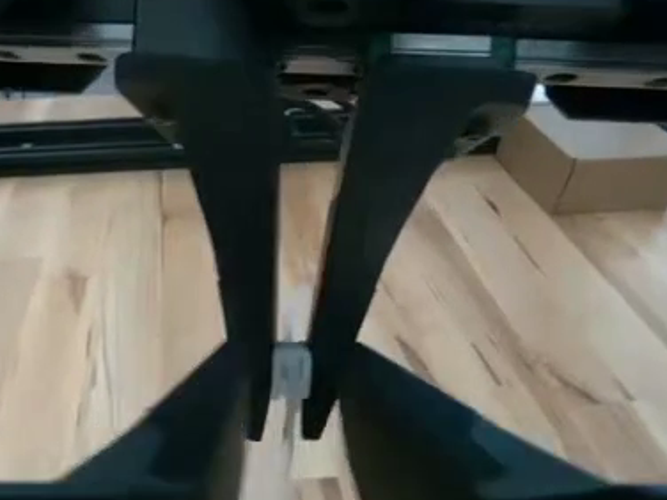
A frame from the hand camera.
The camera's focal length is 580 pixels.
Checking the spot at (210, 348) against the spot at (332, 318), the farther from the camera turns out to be the spot at (210, 348).
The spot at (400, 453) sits 3.0 inches from the camera.
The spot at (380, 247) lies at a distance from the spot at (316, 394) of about 1.3 inches.
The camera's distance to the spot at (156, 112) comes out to 4.2 inches.
